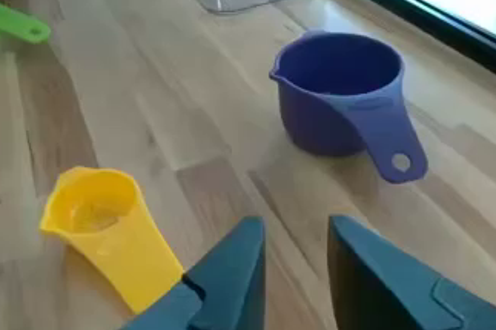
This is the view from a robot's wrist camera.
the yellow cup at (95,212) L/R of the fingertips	left
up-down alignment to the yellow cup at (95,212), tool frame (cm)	down: 8.5
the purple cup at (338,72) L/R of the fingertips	right
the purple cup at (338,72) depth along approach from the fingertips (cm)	26.6
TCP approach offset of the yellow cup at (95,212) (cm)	17.1
